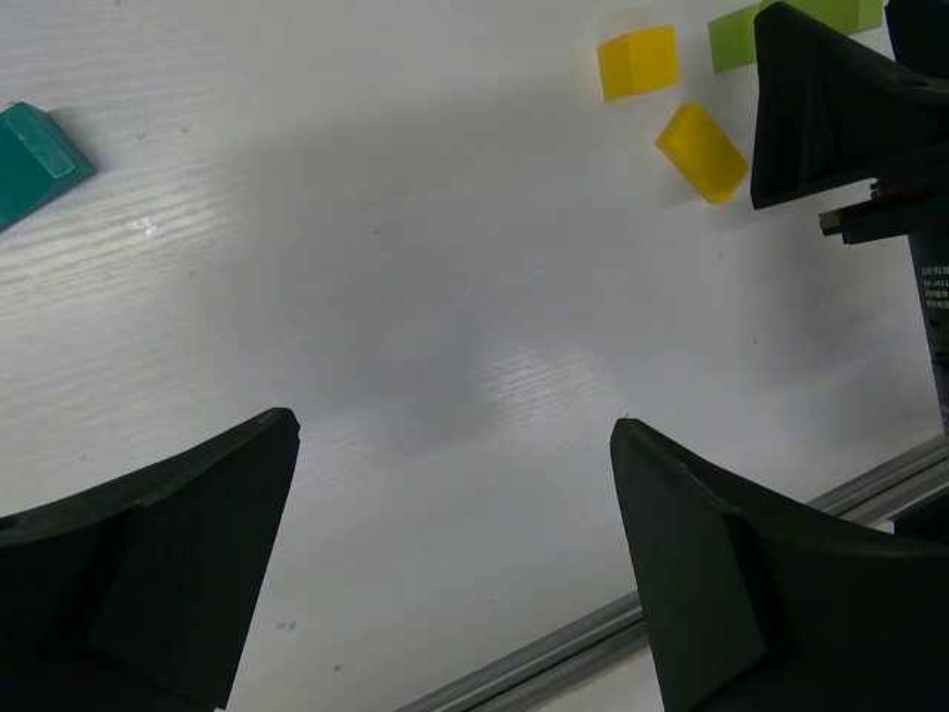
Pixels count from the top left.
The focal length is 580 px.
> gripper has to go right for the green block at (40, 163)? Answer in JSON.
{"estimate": false}
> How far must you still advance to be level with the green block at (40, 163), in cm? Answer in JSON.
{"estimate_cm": 9.2}
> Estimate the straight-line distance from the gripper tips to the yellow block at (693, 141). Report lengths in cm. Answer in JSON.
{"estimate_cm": 22.8}
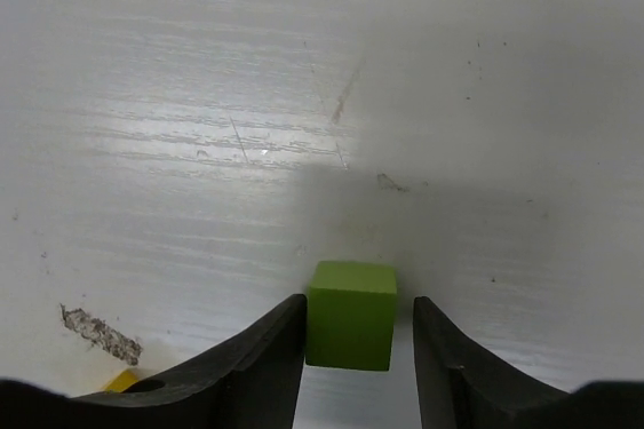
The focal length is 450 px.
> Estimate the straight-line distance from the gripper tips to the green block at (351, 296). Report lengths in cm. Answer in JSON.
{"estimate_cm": 2.2}
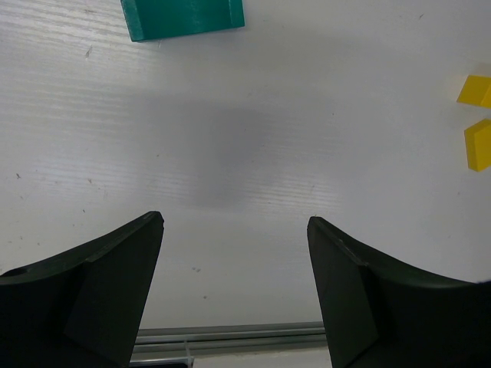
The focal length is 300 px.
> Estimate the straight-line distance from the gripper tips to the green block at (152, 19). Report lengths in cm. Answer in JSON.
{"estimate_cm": 14.1}
